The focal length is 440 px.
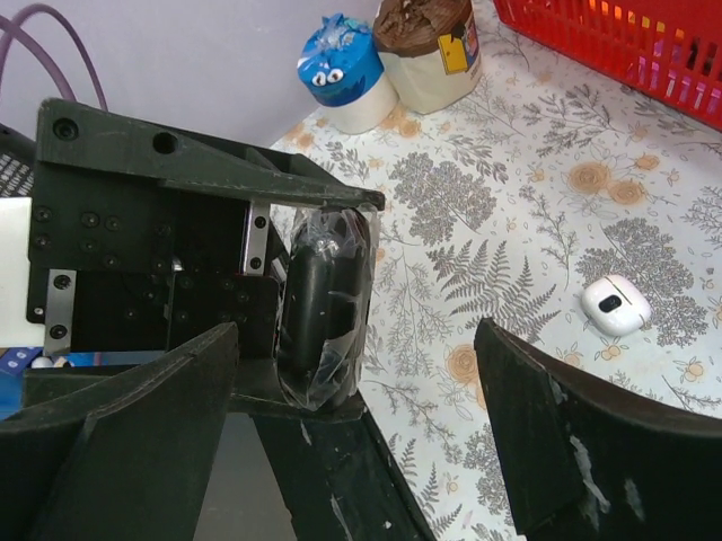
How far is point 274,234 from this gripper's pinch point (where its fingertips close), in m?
0.10

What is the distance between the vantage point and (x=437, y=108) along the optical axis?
58.7cm

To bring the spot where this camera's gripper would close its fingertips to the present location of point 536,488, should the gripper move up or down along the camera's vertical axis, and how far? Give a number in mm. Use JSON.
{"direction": "down", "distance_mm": 30}

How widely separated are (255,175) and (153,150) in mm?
40

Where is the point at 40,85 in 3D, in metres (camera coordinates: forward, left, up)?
(0.555, 0.407, 0.241)

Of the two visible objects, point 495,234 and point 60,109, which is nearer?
point 60,109

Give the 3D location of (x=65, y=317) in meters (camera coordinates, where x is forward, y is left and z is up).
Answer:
(0.175, 0.118, -0.017)

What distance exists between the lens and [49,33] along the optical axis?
1.726 ft

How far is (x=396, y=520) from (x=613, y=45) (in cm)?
52.6

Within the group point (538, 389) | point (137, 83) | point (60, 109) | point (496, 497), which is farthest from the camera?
point (137, 83)

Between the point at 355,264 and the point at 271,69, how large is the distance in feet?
2.11

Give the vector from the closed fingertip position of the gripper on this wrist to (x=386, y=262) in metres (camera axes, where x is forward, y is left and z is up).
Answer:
(0.388, -0.032, 0.035)

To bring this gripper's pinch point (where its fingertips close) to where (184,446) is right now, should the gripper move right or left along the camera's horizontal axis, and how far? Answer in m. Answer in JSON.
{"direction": "left", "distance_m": 0.041}

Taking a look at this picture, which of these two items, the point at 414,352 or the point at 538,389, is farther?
the point at 414,352

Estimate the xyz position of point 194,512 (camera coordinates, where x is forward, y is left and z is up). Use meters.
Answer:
(0.112, 0.043, -0.060)

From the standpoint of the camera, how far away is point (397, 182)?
57.7cm

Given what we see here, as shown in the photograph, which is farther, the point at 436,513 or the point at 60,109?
the point at 436,513

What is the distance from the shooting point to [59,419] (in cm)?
6.8

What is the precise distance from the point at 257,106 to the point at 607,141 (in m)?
0.51

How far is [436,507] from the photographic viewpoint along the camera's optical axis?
16.21 inches

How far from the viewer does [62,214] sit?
16.5 centimetres

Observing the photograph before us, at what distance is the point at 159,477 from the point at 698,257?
1.536ft

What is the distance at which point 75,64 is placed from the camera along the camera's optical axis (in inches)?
22.05

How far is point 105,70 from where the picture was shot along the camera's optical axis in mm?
578

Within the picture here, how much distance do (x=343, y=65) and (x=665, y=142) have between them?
0.37 m

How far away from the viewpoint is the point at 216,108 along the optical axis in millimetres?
688

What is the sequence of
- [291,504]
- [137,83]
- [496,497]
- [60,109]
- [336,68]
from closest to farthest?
[60,109] → [496,497] → [291,504] → [336,68] → [137,83]
